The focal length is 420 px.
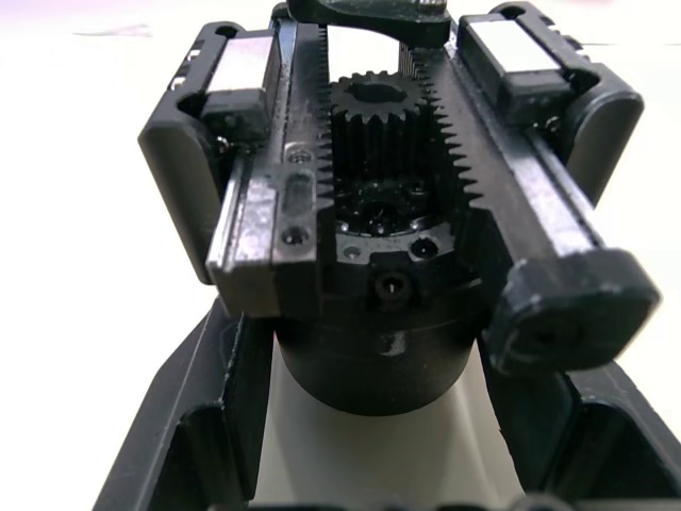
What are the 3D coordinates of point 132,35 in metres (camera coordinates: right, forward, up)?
(-0.123, 0.246, 0.128)

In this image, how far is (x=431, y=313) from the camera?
6.0cm

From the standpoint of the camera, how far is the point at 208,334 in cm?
6.6

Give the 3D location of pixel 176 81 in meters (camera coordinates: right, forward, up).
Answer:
(-0.024, 0.061, 0.025)

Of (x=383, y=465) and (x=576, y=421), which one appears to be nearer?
(x=576, y=421)

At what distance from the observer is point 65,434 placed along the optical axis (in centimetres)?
8.8

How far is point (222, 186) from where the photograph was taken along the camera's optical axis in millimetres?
60

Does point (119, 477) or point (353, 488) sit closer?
point (119, 477)

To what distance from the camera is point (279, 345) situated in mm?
83

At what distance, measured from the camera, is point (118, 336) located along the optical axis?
10.4 centimetres

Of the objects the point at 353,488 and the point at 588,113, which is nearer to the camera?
the point at 588,113

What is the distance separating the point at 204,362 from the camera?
0.063 m

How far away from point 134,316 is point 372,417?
0.066 meters

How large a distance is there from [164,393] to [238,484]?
0.020 meters

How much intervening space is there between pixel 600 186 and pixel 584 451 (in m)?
0.039

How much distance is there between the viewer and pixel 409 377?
0.075 meters

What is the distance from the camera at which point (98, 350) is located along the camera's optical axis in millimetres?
101

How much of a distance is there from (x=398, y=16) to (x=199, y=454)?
0.076m

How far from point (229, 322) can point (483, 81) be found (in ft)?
0.178

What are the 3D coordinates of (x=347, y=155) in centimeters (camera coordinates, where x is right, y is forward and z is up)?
(0.1, 7.0, 1.6)
